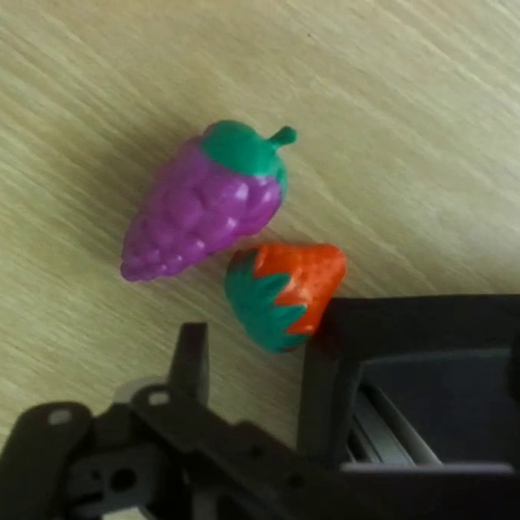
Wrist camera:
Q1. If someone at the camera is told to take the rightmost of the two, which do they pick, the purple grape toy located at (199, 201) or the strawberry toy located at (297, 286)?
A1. the strawberry toy

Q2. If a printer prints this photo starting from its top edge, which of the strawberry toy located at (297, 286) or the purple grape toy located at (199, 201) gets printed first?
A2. the purple grape toy

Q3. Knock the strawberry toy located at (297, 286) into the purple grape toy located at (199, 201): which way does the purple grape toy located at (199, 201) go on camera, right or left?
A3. left

